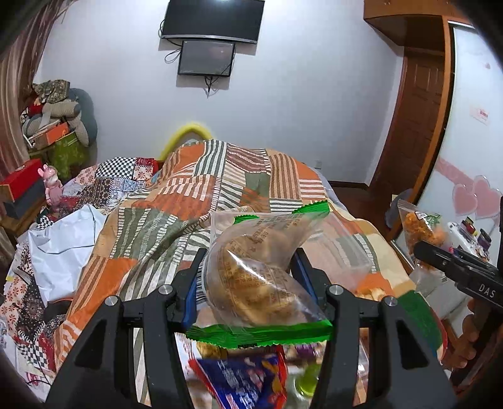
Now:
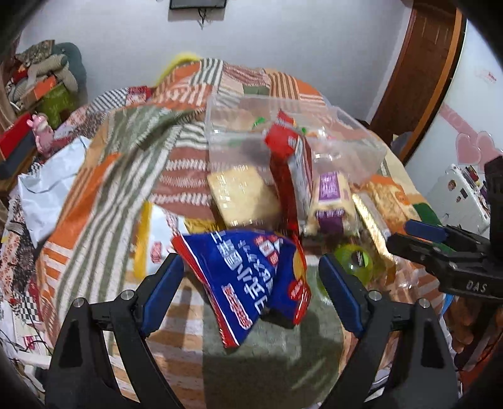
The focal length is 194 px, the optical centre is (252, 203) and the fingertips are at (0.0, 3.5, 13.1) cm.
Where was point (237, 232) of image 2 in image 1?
[236, 362]
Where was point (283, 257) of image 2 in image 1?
[265, 384]
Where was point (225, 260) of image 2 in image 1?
[227, 381]
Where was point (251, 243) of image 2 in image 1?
[245, 373]
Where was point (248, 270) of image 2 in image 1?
[242, 389]
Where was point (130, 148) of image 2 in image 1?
[142, 260]
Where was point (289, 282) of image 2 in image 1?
[269, 395]
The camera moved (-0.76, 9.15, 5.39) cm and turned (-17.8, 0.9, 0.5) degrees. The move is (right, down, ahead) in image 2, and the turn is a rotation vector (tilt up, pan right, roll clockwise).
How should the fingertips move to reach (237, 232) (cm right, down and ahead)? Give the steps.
Match in image 1: (236, 362)
Lens distortion: too large to triangulate
Estimated depth ≈ 13.5 cm
Right of the camera = (x - centre x) · depth / focal length = (237 - 252) · 13.5 / 194 = -1.0 cm
Down from the camera = (y - centre y) · depth / focal length = (232 - 203) · 13.5 / 194 = 2.0 cm
Offset = (right, down, depth) - fingertips = (-1.0, 2.0, 13.5) - (0.0, 3.5, 13.1) = (-1.0, -1.5, 0.4) cm
Would the fingertips close on that exact spot? maybe
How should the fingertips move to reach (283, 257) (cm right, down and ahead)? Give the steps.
Match in image 1: (265, 384)
Lens distortion: too large to triangulate
Estimated depth ≈ 11.8 cm
Right of the camera ≈ 2.0 cm
Down from the camera ≈ 3.4 cm
Offset = (right, down, depth) - fingertips = (2.0, 3.4, 11.8) - (0.0, 3.5, 13.1) = (2.0, -0.1, -1.3) cm
Would the fingertips close on that exact spot? yes
